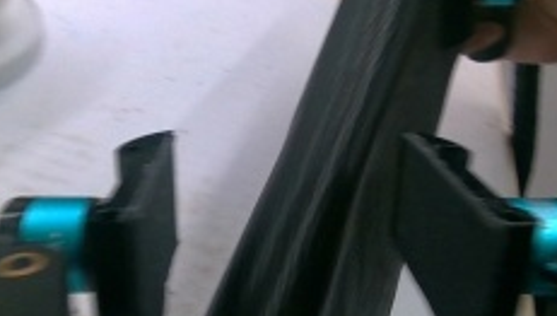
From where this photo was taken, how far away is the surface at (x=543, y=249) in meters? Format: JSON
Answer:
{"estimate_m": 0.083}
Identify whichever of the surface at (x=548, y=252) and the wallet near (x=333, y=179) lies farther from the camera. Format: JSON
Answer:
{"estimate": "wallet near (x=333, y=179)"}
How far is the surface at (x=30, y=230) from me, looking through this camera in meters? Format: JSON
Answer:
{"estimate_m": 0.084}
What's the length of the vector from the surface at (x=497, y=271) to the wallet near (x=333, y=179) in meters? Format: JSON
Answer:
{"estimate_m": 0.059}
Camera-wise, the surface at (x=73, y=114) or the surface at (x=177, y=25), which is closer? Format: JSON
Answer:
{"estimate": "surface at (x=73, y=114)"}
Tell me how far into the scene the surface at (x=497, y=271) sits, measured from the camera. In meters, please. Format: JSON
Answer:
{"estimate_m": 0.079}
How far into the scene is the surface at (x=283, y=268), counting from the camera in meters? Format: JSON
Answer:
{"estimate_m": 0.118}
